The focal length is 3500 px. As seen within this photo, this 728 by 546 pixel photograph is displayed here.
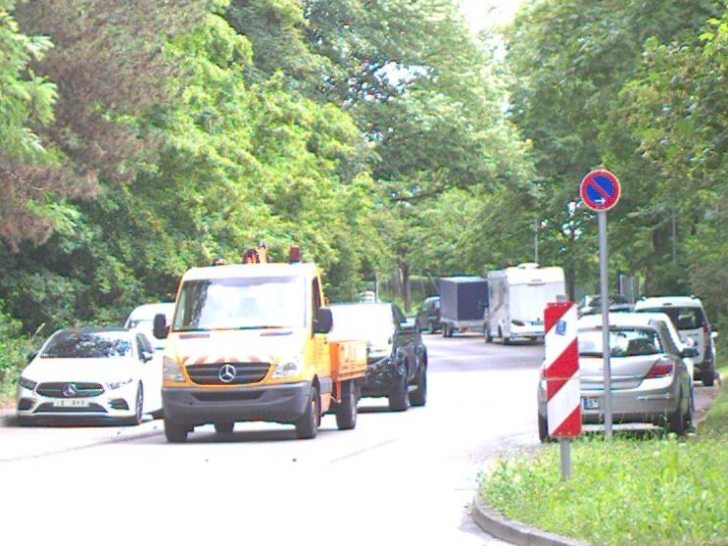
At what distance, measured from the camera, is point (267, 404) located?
146 ft

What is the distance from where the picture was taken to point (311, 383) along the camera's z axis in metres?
44.5

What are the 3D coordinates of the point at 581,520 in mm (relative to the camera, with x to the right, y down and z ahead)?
(1435, 1621, 23045)

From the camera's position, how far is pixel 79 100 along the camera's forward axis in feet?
152

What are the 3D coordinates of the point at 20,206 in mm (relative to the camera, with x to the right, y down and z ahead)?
(-5119, -985, 52109)

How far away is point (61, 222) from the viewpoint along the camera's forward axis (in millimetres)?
55076

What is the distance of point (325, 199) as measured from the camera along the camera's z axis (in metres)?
71.6

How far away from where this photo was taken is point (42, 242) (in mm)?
54376

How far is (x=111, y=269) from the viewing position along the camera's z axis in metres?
64.4

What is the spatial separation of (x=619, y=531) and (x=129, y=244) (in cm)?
4261

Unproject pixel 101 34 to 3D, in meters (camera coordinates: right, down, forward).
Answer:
(-3.69, -3.34, 49.24)

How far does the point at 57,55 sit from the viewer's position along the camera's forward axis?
46.4m

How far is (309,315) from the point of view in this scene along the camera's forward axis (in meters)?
46.6
